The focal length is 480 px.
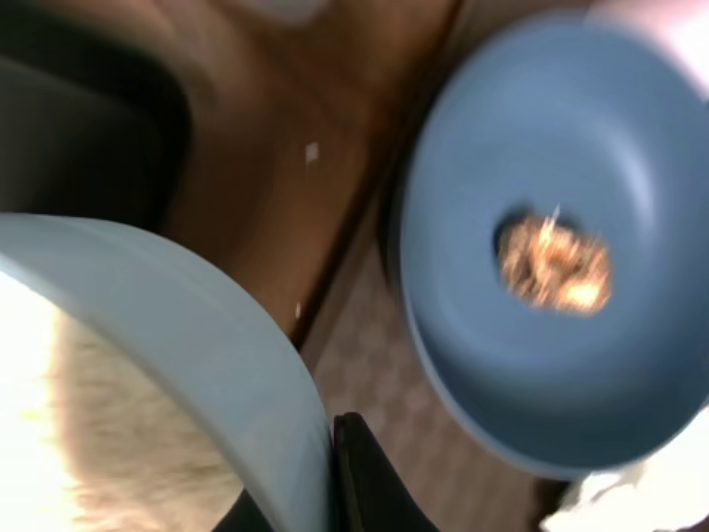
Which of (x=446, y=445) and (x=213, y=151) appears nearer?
(x=213, y=151)

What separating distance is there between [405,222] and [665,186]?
0.158 metres

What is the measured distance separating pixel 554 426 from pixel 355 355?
10.4 centimetres

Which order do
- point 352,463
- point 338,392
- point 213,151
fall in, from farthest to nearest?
1. point 338,392
2. point 213,151
3. point 352,463

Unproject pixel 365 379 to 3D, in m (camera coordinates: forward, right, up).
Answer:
(0.227, 0.005, -0.053)

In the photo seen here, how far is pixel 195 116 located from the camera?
0.198m

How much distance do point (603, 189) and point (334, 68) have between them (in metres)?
0.159

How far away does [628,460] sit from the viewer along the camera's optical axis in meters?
0.224

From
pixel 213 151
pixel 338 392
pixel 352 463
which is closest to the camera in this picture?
pixel 352 463

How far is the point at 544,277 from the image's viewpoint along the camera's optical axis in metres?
0.240

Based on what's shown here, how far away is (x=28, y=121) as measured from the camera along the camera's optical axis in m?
0.173

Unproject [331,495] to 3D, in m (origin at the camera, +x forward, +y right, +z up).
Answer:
(0.077, -0.004, -0.037)

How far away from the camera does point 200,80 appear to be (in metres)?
0.199

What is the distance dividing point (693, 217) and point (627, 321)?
63mm

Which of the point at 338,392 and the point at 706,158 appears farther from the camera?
the point at 706,158

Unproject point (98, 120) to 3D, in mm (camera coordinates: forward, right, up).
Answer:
(182, -101, 57)

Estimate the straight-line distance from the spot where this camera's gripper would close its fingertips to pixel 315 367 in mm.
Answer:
124

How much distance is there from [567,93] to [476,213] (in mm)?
74

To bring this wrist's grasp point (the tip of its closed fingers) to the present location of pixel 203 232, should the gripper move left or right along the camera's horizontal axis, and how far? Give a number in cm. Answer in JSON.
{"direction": "left", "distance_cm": 5.7}

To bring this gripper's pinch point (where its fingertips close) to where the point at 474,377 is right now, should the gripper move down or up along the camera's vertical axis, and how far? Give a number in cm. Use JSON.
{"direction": "down", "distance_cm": 2.1}

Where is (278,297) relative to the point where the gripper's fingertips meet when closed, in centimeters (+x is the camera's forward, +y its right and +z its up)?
(11.8, -2.7, 2.0)

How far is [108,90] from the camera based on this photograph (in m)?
0.180

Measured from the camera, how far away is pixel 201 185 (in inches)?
7.86

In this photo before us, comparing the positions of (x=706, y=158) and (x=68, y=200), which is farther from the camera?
(x=706, y=158)

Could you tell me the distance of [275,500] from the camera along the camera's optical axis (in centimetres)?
5.8

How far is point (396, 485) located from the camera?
0.065 metres

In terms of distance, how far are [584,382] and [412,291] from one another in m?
0.113
